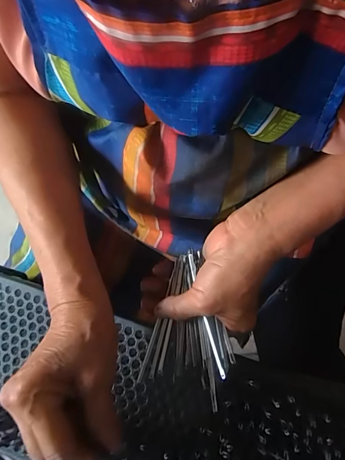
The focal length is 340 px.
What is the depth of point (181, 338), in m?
0.293
